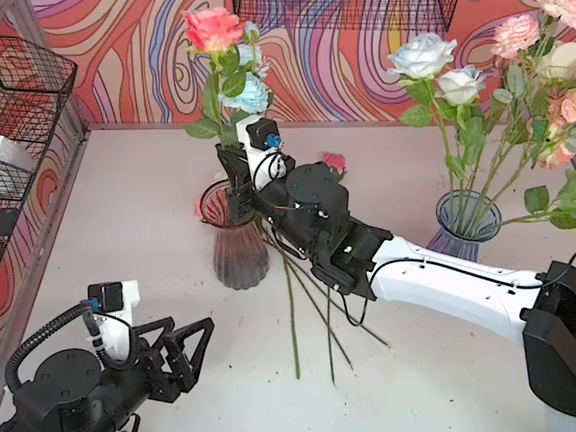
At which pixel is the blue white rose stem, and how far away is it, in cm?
(457, 90), 74.4 cm
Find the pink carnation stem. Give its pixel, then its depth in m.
(526, 39), 0.699 m
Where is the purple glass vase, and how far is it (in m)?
(466, 217), 0.845 m
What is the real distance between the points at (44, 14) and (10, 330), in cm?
61.4
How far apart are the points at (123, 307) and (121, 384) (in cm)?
7.9
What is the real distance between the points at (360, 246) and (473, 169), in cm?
29.0
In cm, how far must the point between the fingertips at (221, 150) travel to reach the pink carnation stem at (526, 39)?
44.7
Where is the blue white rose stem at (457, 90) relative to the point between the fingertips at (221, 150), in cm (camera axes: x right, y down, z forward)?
34.0, -8.7, 0.3
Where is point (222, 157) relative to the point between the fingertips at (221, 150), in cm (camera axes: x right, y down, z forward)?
0.4, 1.0, -1.4
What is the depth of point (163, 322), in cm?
67.2
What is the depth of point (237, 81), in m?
0.707
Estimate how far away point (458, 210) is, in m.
0.845
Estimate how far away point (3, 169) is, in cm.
72.1
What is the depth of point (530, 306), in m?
0.488
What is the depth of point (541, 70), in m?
0.747
